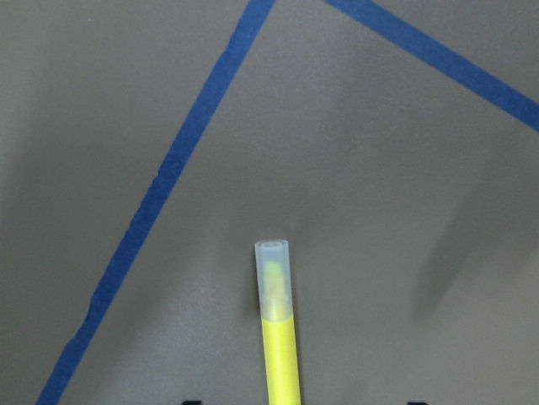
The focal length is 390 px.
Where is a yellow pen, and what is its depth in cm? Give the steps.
Location: (270, 252)
Edge pixels: (261, 324), (293, 321)
Size in the image = sqrt((293 - 261)^2 + (324 - 321)^2) = 32 px
True size: about 1.5 cm
Distance = focal length * true size / size in the image = 390 * 1.5 / 32 = 18.3 cm
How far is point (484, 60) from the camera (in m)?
0.172
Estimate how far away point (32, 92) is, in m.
0.179
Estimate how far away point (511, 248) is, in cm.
18.5
